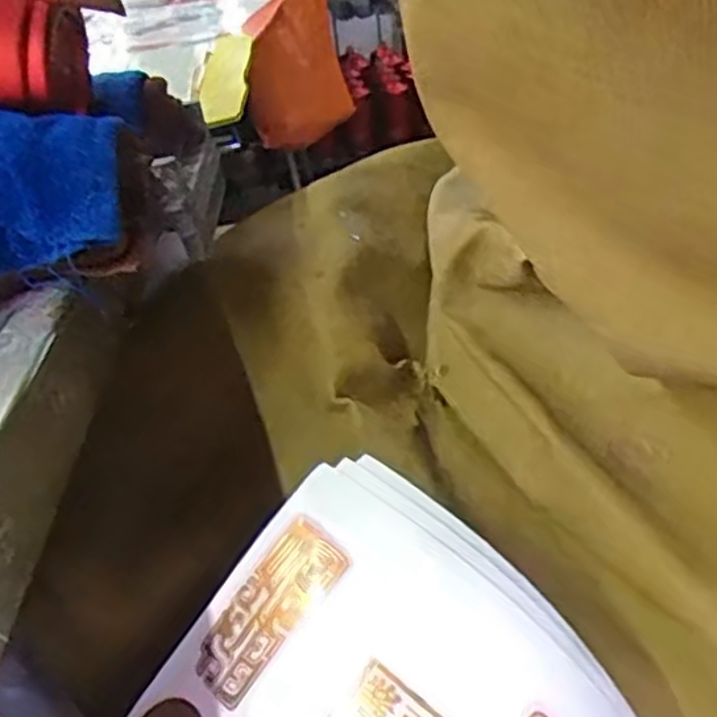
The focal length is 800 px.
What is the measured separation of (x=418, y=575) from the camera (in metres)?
0.275

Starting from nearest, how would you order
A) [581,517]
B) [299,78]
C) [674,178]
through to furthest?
[674,178]
[581,517]
[299,78]

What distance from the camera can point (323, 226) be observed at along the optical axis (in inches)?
17.59

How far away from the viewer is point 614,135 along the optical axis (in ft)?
0.613

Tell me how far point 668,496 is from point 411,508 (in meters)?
0.097

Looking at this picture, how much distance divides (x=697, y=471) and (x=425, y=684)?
0.133m

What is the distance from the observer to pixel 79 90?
37.7cm

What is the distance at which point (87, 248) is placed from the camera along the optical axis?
0.315 metres

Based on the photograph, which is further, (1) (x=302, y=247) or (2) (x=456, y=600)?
(1) (x=302, y=247)

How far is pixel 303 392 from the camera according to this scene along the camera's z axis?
379 millimetres

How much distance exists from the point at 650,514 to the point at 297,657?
132mm

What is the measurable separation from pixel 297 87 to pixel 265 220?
918mm

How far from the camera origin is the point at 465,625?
0.263 metres

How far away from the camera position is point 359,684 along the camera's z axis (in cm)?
24.9

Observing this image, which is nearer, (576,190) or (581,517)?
(576,190)

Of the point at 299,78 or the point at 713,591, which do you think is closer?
the point at 713,591

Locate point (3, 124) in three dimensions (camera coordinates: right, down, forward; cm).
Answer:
(-14.5, -9.5, 31.6)

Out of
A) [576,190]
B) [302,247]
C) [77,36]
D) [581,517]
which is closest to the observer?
[576,190]

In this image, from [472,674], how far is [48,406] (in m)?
0.165

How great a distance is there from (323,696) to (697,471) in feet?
0.519

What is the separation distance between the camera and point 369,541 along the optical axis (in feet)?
0.927

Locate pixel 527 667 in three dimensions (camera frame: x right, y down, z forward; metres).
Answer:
(0.051, 0.093, 0.249)

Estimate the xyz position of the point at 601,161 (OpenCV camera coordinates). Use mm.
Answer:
(62, -51, 203)
